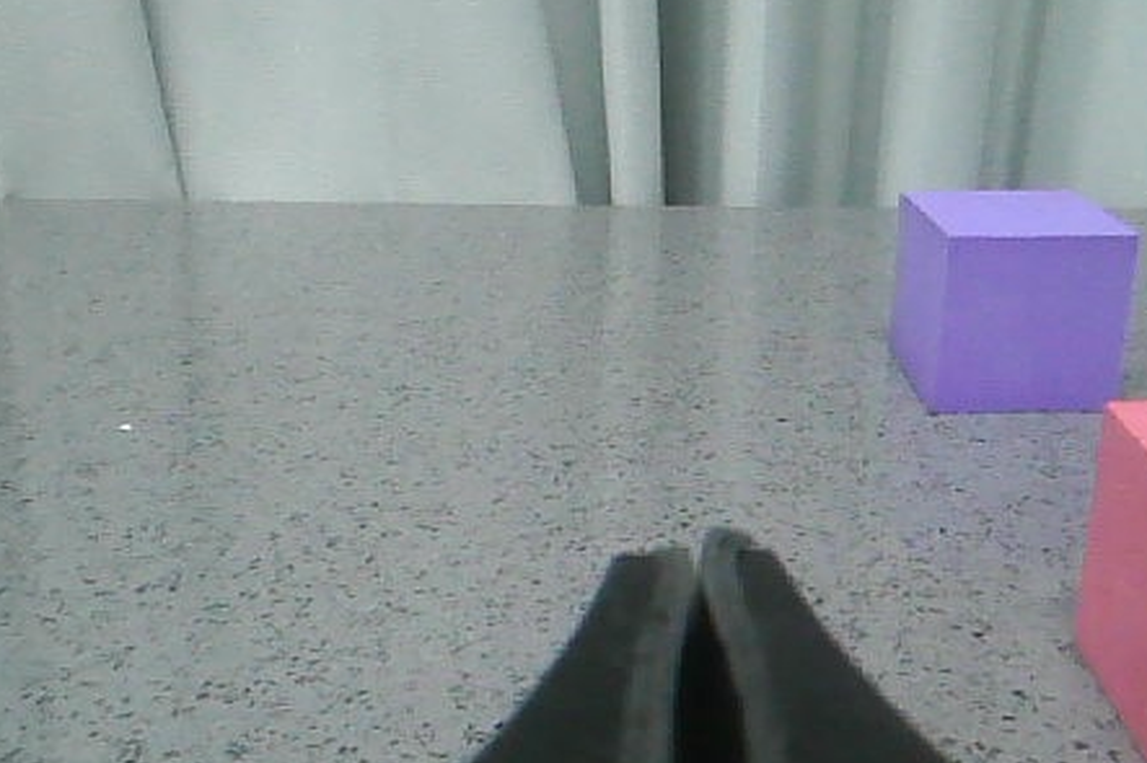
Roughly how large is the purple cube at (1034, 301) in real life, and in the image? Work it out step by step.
Actual span ≈ 8.0 cm
Edges: (894, 301), (1130, 301)
Apparent span = 1130 − 894 = 236 px
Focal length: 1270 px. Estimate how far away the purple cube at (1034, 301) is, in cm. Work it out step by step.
Depth = focal length × actual span / apparent span = 1270 × 8.0 / 236 = 43.1 cm
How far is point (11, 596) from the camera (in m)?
0.30
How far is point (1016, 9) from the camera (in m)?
0.66
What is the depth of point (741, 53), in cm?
64.4
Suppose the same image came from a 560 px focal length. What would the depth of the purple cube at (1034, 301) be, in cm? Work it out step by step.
Depth = focal length × actual span / apparent span = 560 × 8.0 / 236 = 19.0 cm
